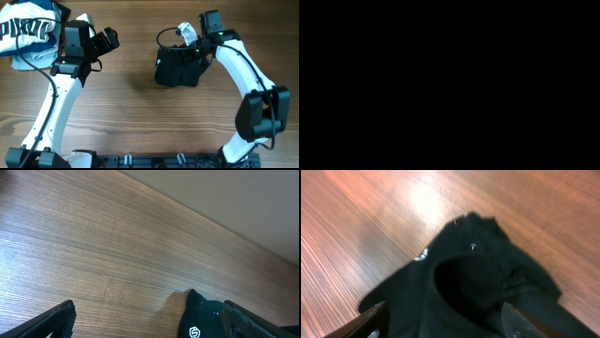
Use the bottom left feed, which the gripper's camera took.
How far sideways must you move the gripper to be aligned with the black garment at [201, 319]? A rough figure will do. -> 5 inches to the right.
Would the hand remain short of the black garment at [201, 319] following a 5 inches forward move along its axis? (yes/no) -> Yes.
Vertically, in the tool's frame, how far is it from the tool tip's line to the black garment at [201, 319]? A rough figure will do. -> 9 inches down.
